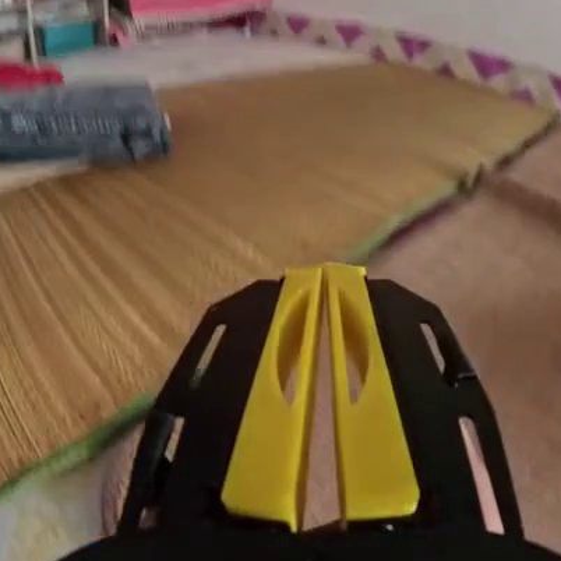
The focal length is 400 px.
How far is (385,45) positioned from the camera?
5.792ft

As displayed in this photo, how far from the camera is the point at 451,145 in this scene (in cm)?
84.1

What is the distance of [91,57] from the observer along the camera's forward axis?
1728 millimetres

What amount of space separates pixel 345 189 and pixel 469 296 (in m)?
0.278

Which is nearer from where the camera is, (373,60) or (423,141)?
(423,141)

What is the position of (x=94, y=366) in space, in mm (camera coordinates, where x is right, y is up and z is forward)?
(-168, -76, 337)

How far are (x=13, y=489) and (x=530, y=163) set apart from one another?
3.565ft

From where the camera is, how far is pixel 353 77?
134.7cm

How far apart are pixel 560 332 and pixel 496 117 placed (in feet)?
3.208

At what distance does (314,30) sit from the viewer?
201.5cm

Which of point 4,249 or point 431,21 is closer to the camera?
point 4,249

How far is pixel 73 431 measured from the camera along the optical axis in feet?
0.931

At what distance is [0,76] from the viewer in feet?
4.286

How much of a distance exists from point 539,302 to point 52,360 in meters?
0.549

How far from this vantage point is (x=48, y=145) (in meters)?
0.623

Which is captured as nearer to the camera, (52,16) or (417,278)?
(417,278)

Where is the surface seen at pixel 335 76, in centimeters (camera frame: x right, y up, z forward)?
(18.8, 74.7, 134.4)

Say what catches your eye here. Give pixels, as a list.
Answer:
- jeans (66, 124)
